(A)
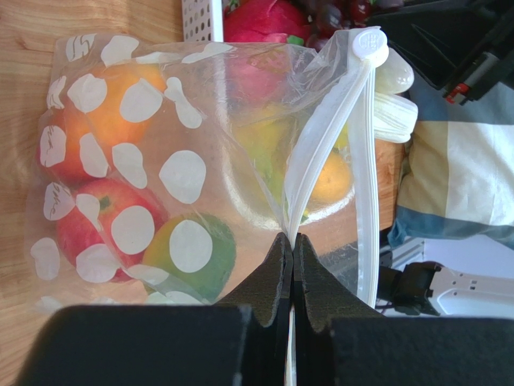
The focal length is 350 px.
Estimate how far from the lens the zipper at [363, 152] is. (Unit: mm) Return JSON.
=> {"value_mm": 146}
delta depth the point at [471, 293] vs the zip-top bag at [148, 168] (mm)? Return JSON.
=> {"value_mm": 291}
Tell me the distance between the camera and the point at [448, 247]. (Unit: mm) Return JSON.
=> {"value_mm": 791}
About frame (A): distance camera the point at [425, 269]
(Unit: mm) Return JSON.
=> {"value_mm": 566}
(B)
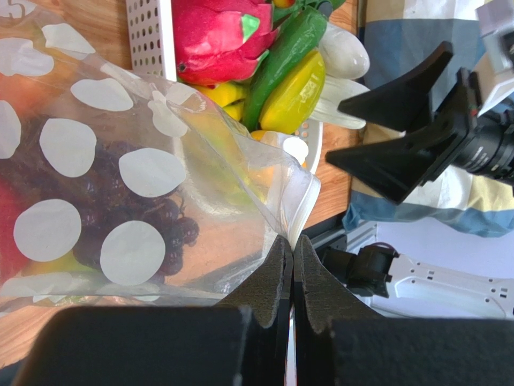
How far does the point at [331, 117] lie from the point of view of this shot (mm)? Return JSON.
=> {"value_mm": 424}
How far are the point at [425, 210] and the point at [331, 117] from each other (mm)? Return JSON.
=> {"value_mm": 386}
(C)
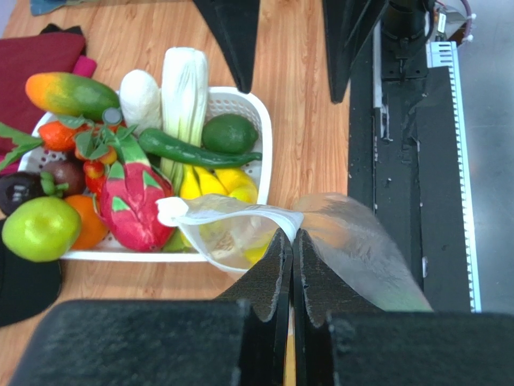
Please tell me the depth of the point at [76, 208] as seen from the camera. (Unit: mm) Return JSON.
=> {"value_mm": 498}
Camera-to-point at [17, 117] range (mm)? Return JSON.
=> {"value_mm": 616}
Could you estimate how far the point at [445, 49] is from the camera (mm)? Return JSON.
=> {"value_mm": 524}
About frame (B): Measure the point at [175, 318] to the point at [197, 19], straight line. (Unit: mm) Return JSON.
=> {"value_mm": 284}
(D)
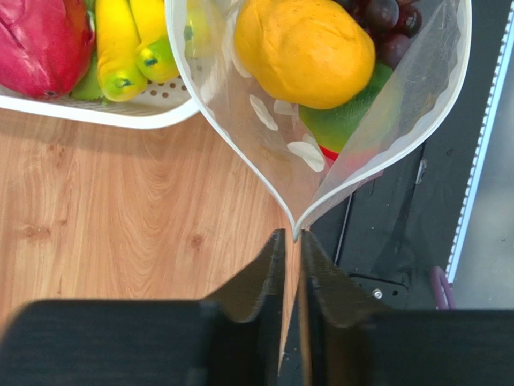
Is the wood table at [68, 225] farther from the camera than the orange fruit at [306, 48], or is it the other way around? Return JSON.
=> {"value": "wood table"}
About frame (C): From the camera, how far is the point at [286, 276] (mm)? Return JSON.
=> {"value_mm": 97}
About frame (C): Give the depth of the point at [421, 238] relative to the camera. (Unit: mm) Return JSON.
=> {"value_mm": 442}
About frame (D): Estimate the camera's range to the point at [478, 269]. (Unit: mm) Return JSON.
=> {"value_mm": 354}
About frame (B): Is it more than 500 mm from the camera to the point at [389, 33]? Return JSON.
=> {"value": true}
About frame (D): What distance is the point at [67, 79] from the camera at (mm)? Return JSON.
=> {"value_mm": 297}
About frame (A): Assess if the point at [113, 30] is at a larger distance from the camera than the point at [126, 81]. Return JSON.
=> {"value": true}
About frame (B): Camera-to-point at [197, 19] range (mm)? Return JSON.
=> {"value_mm": 274}
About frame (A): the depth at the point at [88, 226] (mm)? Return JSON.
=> {"value_mm": 221}
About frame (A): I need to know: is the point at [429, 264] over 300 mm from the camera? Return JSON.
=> {"value": true}
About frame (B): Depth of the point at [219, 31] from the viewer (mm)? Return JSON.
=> {"value_mm": 279}
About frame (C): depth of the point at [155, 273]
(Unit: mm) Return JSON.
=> {"value_mm": 518}
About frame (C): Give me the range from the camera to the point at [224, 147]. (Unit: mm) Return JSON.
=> {"value_mm": 493}
